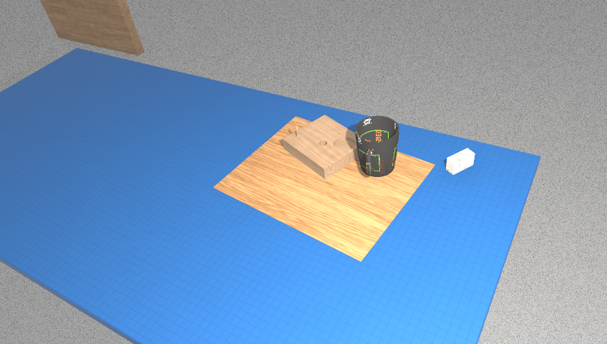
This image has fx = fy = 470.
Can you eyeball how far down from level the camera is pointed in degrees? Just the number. 41
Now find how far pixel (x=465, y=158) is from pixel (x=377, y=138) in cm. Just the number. 19.1
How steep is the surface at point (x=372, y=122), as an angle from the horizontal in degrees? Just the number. 88
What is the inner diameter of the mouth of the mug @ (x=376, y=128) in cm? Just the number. 8.4
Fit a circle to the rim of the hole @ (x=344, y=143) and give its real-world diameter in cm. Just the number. 5.0
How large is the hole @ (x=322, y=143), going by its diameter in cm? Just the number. 2.0
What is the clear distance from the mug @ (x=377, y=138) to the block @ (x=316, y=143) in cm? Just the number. 0.9
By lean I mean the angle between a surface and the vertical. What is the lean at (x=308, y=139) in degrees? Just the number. 90
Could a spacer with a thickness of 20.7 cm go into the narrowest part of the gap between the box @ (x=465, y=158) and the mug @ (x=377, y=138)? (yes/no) No
